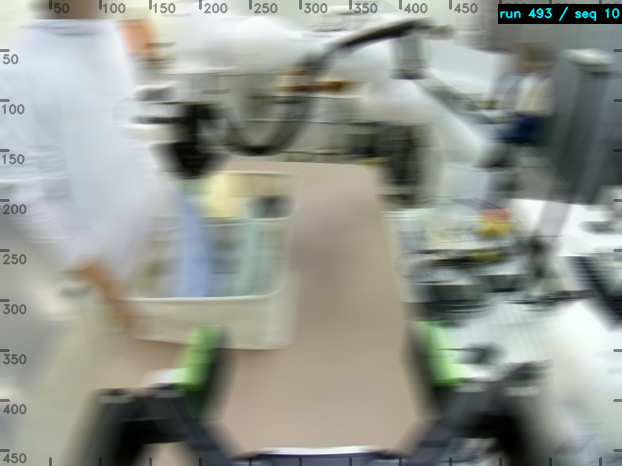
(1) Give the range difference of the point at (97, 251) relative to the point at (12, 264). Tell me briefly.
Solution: -1.278 m.
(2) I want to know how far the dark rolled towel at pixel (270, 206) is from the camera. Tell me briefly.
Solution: Depth: 0.866 m.
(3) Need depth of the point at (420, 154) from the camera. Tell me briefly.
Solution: 2.508 m, roughly.
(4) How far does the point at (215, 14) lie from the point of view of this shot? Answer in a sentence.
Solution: It's about 0.477 m away.
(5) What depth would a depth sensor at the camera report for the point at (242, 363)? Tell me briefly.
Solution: Around 0.595 m.
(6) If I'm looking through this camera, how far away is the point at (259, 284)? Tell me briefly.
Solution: Depth: 0.645 m.
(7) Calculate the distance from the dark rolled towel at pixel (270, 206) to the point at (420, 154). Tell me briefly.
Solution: Just about 1.958 m.
